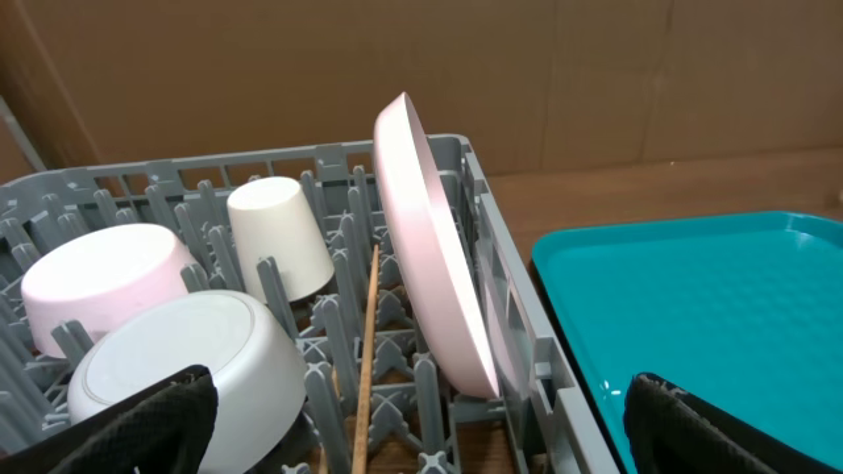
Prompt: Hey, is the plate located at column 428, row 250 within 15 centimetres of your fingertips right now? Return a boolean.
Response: True

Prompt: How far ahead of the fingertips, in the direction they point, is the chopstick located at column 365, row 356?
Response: Around 15.7 centimetres

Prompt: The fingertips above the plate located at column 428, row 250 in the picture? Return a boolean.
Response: False

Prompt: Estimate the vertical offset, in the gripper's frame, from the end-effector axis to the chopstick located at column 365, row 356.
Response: Down 12.9 centimetres

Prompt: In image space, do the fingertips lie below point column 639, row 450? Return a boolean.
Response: False

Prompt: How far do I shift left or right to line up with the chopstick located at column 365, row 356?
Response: Left 3.9 centimetres

